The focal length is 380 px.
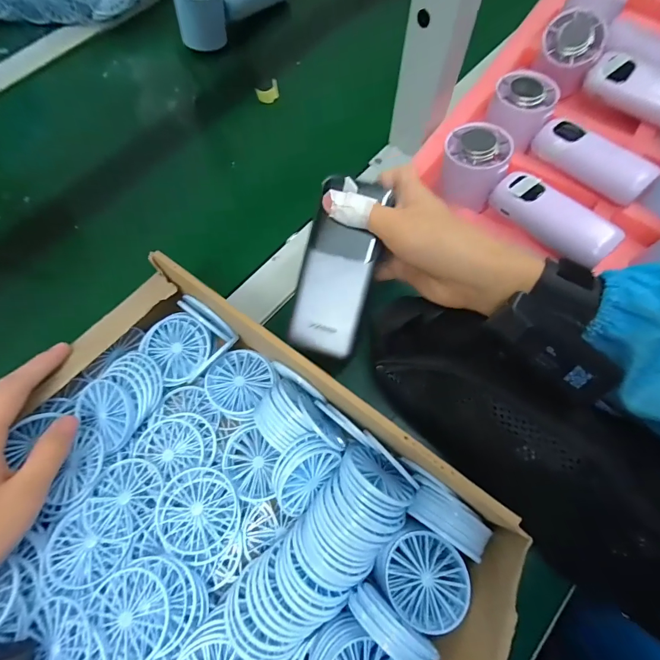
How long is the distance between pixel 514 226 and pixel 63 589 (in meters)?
0.405

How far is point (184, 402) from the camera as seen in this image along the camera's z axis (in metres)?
0.296

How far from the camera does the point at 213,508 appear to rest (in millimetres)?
255

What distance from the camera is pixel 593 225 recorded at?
28.8cm

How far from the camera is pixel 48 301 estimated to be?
0.490m

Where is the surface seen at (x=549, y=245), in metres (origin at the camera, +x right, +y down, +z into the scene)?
(0.172, -0.066, 0.297)

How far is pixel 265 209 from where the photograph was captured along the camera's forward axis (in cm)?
61.4

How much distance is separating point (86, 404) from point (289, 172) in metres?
0.465

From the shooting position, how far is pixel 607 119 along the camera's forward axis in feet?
1.227

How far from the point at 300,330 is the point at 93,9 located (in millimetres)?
528

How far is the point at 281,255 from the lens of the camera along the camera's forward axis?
1.180 feet

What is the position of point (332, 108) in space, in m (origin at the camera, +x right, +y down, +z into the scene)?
(0.003, -0.327, 0.558)

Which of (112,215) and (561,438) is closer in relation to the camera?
(561,438)

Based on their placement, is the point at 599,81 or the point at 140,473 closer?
the point at 140,473

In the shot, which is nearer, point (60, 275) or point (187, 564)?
point (187, 564)

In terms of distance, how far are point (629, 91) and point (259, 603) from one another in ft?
1.749

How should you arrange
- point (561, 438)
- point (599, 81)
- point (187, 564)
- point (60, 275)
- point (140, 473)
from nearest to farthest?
1. point (561, 438)
2. point (187, 564)
3. point (140, 473)
4. point (599, 81)
5. point (60, 275)

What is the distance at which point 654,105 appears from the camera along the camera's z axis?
1.156ft

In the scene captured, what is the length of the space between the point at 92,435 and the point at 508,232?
0.358m

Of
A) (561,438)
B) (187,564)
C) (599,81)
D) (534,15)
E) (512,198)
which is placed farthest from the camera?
(534,15)

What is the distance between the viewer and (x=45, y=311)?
0.491m

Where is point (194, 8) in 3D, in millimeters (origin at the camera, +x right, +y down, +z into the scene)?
(-157, -372, 439)

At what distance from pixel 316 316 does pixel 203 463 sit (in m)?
0.134
